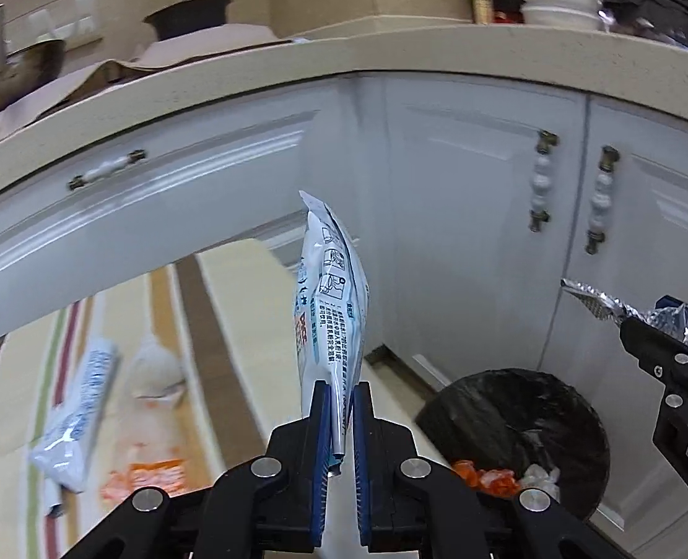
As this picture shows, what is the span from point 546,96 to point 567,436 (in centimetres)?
44.3

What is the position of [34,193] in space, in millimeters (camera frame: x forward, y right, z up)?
(379, -415, 123)

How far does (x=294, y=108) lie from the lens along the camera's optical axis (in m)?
0.556

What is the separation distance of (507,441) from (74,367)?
0.532m

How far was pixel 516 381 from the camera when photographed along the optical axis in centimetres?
49.5

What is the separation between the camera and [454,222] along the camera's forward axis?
0.553 meters

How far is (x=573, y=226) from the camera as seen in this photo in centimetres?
37.4

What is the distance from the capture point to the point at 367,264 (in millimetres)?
785

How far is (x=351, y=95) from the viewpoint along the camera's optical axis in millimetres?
602

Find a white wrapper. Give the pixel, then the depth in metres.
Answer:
[330,303], 0.140 metres

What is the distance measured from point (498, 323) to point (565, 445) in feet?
0.699

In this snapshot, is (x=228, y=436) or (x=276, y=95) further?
(x=276, y=95)

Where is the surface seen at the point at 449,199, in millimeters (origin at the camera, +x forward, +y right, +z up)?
(539, 155, 119)

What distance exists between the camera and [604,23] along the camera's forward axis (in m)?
0.563

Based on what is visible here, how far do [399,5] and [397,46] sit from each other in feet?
0.967

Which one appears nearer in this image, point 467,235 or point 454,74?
point 454,74

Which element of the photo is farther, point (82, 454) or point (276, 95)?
point (276, 95)

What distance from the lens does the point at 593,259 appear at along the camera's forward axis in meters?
0.366
